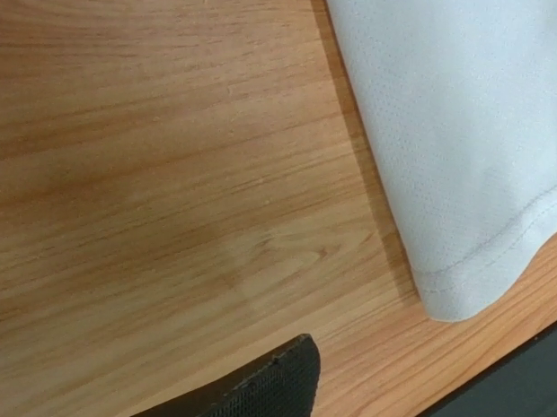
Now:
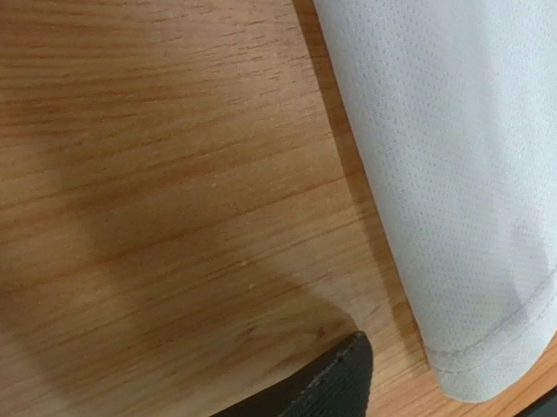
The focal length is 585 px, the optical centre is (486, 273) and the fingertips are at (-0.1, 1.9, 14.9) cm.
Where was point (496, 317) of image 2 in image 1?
[472, 243]
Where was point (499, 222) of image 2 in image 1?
[471, 161]
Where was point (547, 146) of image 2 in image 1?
[510, 101]
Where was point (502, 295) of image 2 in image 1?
[476, 225]
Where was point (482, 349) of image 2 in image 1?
[461, 269]
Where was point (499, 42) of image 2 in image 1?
[463, 6]
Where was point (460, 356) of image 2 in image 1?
[442, 275]
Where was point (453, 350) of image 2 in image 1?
[436, 270]
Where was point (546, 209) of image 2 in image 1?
[512, 157]
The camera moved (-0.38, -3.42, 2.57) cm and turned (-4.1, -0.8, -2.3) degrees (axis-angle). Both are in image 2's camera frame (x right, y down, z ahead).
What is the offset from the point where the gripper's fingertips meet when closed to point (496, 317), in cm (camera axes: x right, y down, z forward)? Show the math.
Same point in image 1: (472, 243)
Lens distortion: small
Without the rotation = (472, 243) rotated by (4.1, 0.8, 2.3) degrees = (482, 200)
Disparity in y = 200 - 317 = -117 px
Pixels from centre = 200 - 273 = -73 px
Depth = (focal length * move down - pixels from centre * move ahead) / disparity = (585 * (-3.42) - (-73) * 2.57) / (-117) = (-2000.7 - (-187.61)) / (-117) = -1813.09 / (-117) = 15.5 cm
Right of the camera = (x - centre x) * depth / focal length = (496 - 486) * 15.5 / 585 = 0.3 cm
Down from the camera = (y - centre y) * depth / focal length = (317 - 273) * 15.5 / 585 = 1.2 cm
Offset = (right, down, depth) - fingertips = (0.3, 1.2, 15.5) - (-0.1, 1.9, 14.9) = (0.4, -0.7, 0.6) cm
Would the fingertips close on that exact spot? maybe
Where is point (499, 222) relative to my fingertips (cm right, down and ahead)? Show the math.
Same point in image 1: (471, 161)
Lens distortion: small
Without the rotation = (471, 161) rotated by (4.1, 0.8, 2.3) degrees = (484, 117)
Disparity in y = 117 - 222 = -105 px
Pixels from centre = 117 - 273 = -156 px
Depth = (focal length * move down - pixels from centre * move ahead) / disparity = (585 * (-3.42) - (-156) * 2.57) / (-105) = (-2000.7 - (-400.92)) / (-105) = -1599.78 / (-105) = 15.2 cm
Right of the camera = (x - centre x) * depth / focal length = (499 - 486) * 15.2 / 585 = 0.3 cm
Down from the camera = (y - centre y) * depth / focal length = (222 - 273) * 15.2 / 585 = -1.3 cm
Offset = (right, down, depth) - fingertips = (0.3, -1.3, 15.2) - (-0.1, 1.9, 14.9) = (0.4, -3.2, 0.3) cm
Would the fingertips close on that exact spot? no
